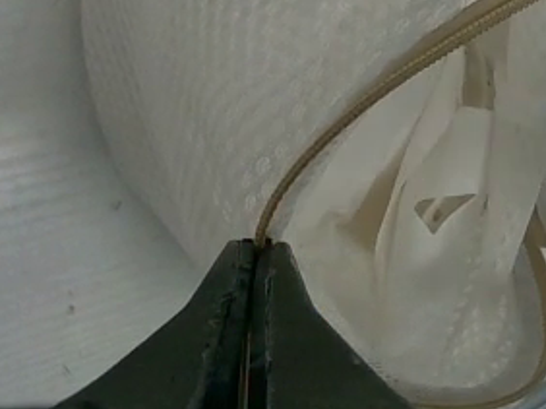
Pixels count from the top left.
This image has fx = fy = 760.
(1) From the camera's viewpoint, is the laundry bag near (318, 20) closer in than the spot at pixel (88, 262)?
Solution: yes
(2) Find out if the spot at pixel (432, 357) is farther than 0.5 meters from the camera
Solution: no
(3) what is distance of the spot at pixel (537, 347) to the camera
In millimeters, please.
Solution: 223 millimeters
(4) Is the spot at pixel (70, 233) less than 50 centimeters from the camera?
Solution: yes
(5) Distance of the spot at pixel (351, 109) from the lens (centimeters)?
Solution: 13.7 centimeters
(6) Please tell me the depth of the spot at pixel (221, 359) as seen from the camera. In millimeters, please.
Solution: 91 millimeters
